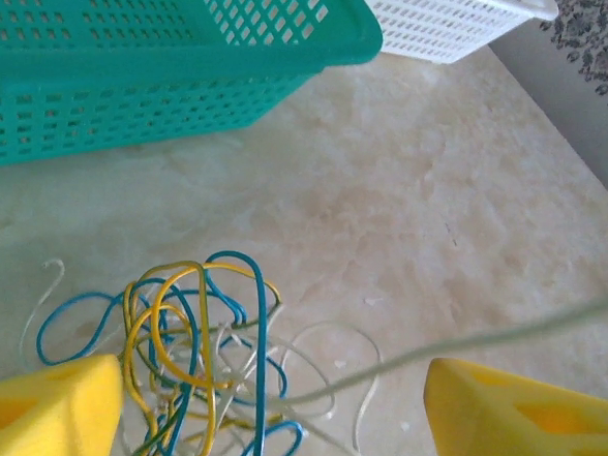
Q: If the teal basket @ (64, 65) were slid sideways to the farther side edge of the photo, which edge would it reach, right or left?
A: right
Q: Should a person facing the camera turn right to look at the teal basket @ (64, 65)?
A: yes
Q: Suppose someone pokes the white basket @ (436, 19) so it slides left in the picture; does it go toward the centre or away from the centre of the frame?
A: toward the centre
